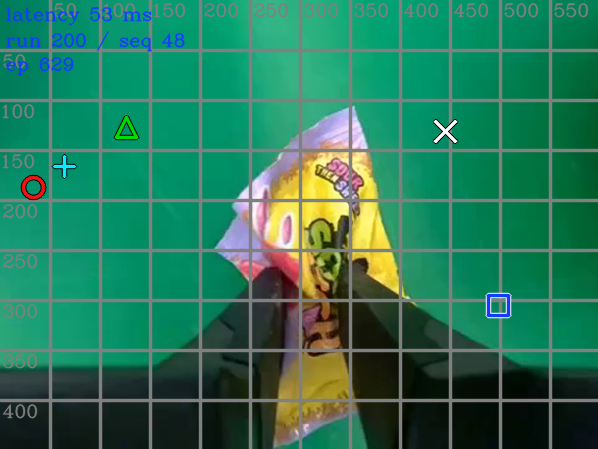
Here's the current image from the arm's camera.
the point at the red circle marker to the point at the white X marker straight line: 6.0 inches
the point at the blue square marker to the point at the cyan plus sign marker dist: 6.4 inches
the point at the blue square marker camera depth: 5.8 inches
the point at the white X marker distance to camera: 6.0 inches
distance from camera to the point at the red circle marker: 5.5 inches
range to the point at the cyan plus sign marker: 5.5 inches
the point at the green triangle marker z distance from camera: 5.7 inches
